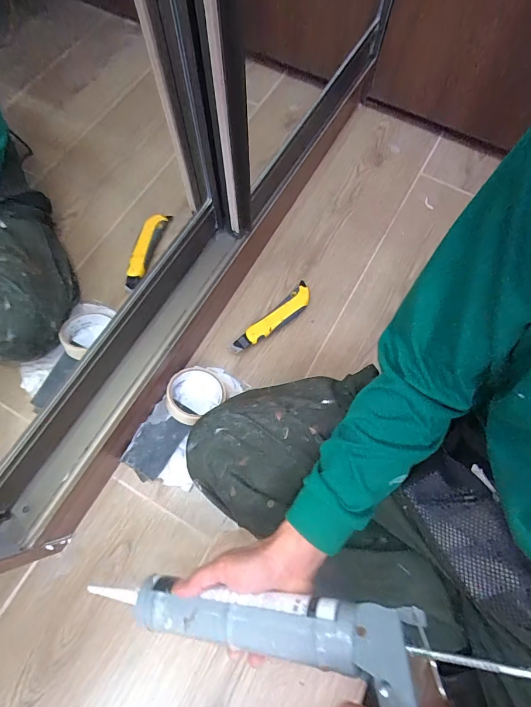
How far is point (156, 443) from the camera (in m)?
0.54
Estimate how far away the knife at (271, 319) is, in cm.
62.0
